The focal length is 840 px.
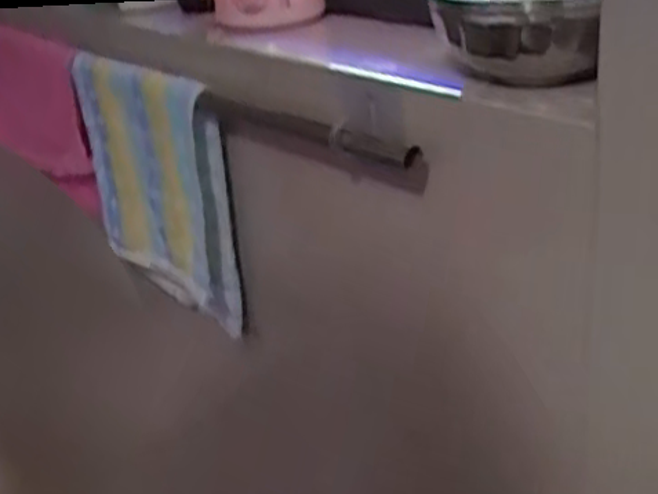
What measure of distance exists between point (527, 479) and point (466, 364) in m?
0.142

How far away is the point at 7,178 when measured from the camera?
4.940 ft

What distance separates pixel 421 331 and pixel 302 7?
0.326 m

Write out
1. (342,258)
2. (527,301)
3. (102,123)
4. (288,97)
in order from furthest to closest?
(102,123)
(342,258)
(288,97)
(527,301)

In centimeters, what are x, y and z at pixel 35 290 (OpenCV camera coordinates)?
(-52.9, 7.8, 152.5)

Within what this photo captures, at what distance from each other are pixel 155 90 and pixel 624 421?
0.493m

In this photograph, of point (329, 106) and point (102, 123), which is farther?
point (102, 123)

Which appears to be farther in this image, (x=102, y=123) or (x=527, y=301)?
(x=102, y=123)

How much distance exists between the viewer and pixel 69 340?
1.519 meters

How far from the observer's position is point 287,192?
0.734 m

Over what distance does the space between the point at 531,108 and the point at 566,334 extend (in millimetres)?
182

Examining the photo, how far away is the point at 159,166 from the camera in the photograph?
0.790 metres

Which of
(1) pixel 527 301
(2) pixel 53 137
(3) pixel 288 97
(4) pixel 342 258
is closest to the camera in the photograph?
(1) pixel 527 301

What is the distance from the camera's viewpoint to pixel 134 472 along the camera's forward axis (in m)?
1.493

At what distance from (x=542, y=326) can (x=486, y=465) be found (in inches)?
9.86

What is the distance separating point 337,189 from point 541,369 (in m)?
0.217

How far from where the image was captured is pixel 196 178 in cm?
75.1

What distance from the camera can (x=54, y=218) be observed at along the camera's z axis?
1484mm

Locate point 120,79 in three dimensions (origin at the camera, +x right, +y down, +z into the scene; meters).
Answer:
(-0.200, -0.161, 0.811)

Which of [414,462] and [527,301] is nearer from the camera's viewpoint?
[527,301]

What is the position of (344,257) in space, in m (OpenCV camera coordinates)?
(0.013, 0.009, 0.739)

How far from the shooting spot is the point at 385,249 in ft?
2.261

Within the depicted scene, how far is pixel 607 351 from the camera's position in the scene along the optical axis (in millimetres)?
599
